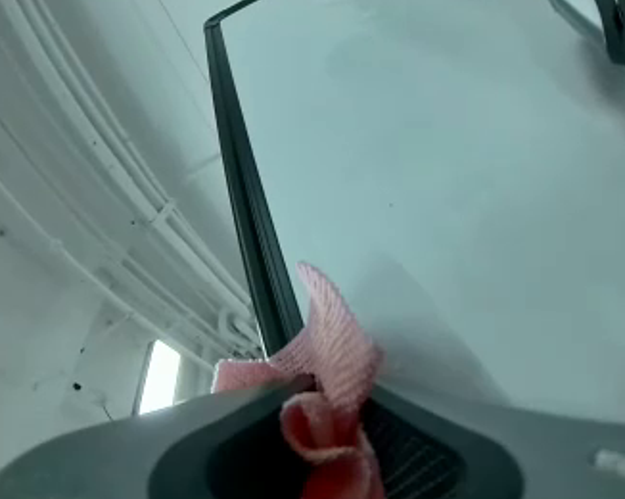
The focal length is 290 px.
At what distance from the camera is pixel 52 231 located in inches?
60.89

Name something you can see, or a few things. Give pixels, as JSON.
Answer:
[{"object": "cloth", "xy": [324, 392]}]

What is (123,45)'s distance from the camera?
147.5cm

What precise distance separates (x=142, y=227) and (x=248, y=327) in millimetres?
1275

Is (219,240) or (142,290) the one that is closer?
(142,290)

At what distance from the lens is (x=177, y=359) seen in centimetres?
147.8

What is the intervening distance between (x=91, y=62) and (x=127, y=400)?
245.1cm

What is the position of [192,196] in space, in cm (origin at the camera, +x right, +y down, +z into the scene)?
(-101.9, -43.8, 232.7)

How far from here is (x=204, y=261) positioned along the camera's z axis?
7.015 feet

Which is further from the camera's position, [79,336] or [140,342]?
[140,342]

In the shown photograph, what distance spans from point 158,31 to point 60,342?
2.145 metres

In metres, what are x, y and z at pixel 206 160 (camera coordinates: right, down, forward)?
(-0.845, -0.697, 2.144)

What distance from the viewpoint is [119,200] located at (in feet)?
6.043

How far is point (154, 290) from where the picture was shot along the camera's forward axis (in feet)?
6.834

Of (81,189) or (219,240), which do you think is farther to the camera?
(219,240)

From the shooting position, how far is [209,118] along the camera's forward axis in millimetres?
1933

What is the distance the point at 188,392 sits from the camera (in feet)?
7.515

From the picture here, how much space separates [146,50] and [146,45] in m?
0.039
